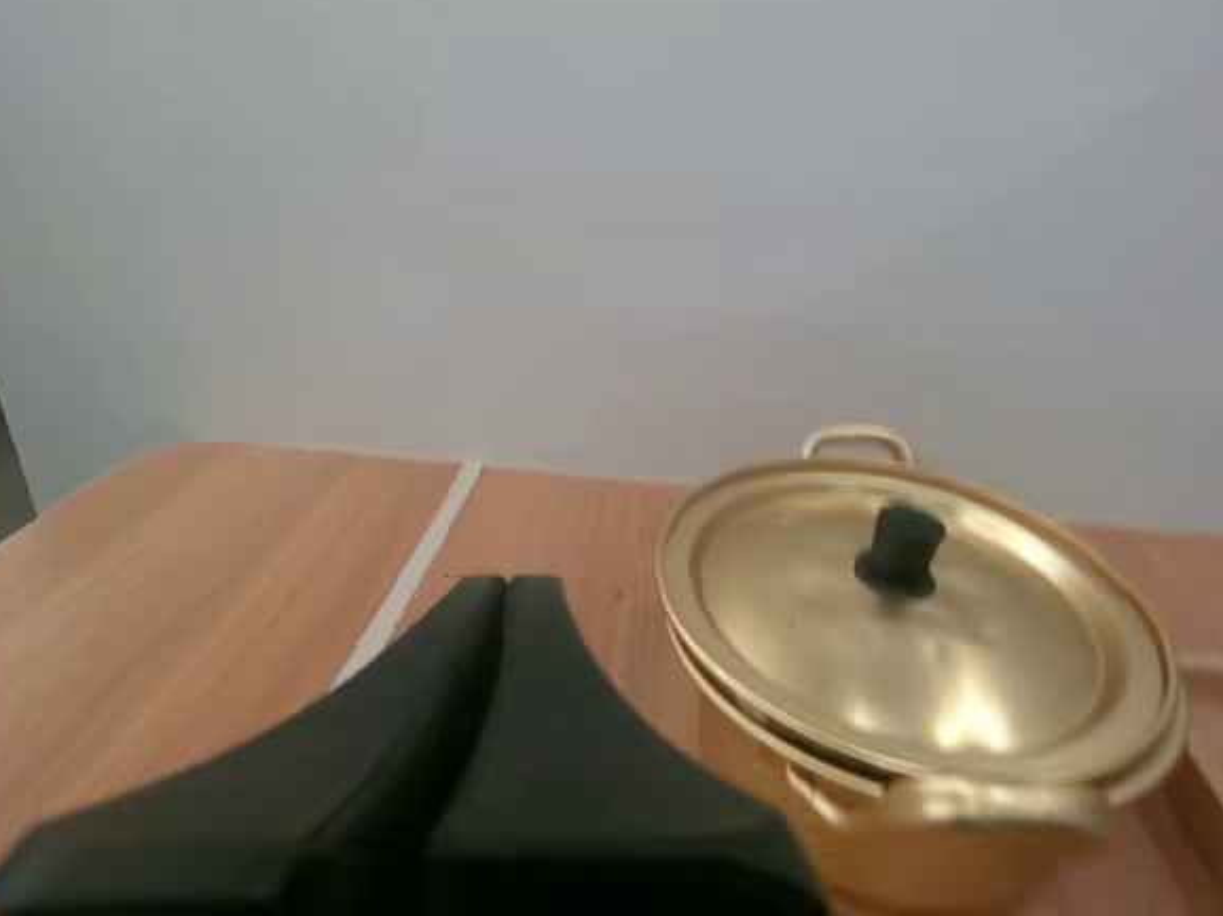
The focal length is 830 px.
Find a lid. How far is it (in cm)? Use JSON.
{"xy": [915, 625], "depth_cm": 26.4}
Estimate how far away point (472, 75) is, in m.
0.43
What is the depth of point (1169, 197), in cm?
40.4
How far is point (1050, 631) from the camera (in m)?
0.27
